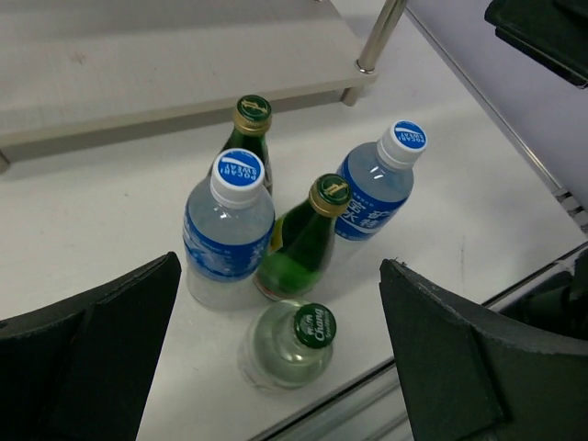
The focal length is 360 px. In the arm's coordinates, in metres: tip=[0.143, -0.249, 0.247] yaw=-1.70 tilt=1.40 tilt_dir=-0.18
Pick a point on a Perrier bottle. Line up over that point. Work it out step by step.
Perrier bottle: at (252, 114)
Going straight down, the gripper lands at: (222, 354)
Error right in the picture ≈ -0.011 m, ignoring height (the point only appears right of the landing spot because of the viewpoint)
Error up in the picture ≈ 0.133 m
Picture right, in the arm's axes = (cos(yaw), sin(yaw)) = (cos(-1.70), sin(-1.70)) = (-0.129, -0.992)
Picture up, in the arm's axes = (-sin(yaw), cos(yaw)) = (0.992, -0.129)
Move = error right × picture right + error up × picture up = -0.011 × (-0.129, -0.992) + 0.133 × (0.992, -0.129) = (0.133, -0.006) m
Target = tip + move = (0.143, -0.249) + (0.133, -0.006) = (0.276, -0.255) m
Distance to move = √(0.133² + (-0.006)²) = 0.133 m
Already lined up (within 0.02 m)? 0.133 ≥ 0.02, so no
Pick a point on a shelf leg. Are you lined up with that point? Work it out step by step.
Shelf leg: at (389, 22)
Going straight down, the gripper lands at: (222, 354)
Error right in the picture ≈ 0.148 m
Error up in the picture ≈ 0.371 m
Picture right, in the arm's axes = (cos(yaw), sin(yaw)) = (cos(-1.70), sin(-1.70)) = (-0.129, -0.992)
Picture up, in the arm's axes = (-sin(yaw), cos(yaw)) = (0.992, -0.129)
Move = error right × picture right + error up × picture up = 0.148 × (-0.129, -0.992) + 0.371 × (0.992, -0.129) = (0.349, -0.195) m
Target = tip + move = (0.143, -0.249) + (0.349, -0.195) = (0.492, -0.444) m
Distance to move = √(0.349² + (-0.195)²) = 0.400 m
Lined up (within 0.02 m)? 0.400 ≥ 0.02, so no
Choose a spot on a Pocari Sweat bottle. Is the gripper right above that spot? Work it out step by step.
Pocari Sweat bottle: at (230, 215)
Going straight down, the gripper lands at: (222, 354)
Error right in the picture ≈ -0.017 m, ignoring height (the point only appears right of the landing spot because of the viewpoint)
Error up in the picture ≈ 0.056 m
Picture right, in the arm's axes = (cos(yaw), sin(yaw)) = (cos(-1.70), sin(-1.70)) = (-0.129, -0.992)
Picture up, in the arm's axes = (-sin(yaw), cos(yaw)) = (0.992, -0.129)
Move = error right × picture right + error up × picture up = -0.017 × (-0.129, -0.992) + 0.056 × (0.992, -0.129) = (0.058, 0.010) m
Target = tip + move = (0.143, -0.249) + (0.058, 0.010) = (0.201, -0.239) m
Distance to move = √(0.058² + 0.010²) = 0.059 m
Lined up (within 0.02 m)? 0.059 ≥ 0.02, so no
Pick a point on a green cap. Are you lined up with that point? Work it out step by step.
Green cap: at (315, 325)
Going straight down, the gripper lands at: (222, 354)
Error right in the picture ≈ 0.040 m
Error up in the picture ≈ -0.007 m, ignoring height (the point only appears above the landing spot because of the viewpoint)
Picture right, in the arm's axes = (cos(yaw), sin(yaw)) = (cos(-1.70), sin(-1.70)) = (-0.129, -0.992)
Picture up, in the arm's axes = (-sin(yaw), cos(yaw)) = (0.992, -0.129)
Move = error right × picture right + error up × picture up = 0.040 × (-0.129, -0.992) + (-0.007) × (0.992, -0.129) = (-0.012, -0.039) m
Target = tip + move = (0.143, -0.249) + (-0.012, -0.039) = (0.131, -0.288) m
Distance to move = √((-0.012)² + (-0.039)²) = 0.041 m
Lined up (within 0.02 m)? 0.041 ≥ 0.02, so no
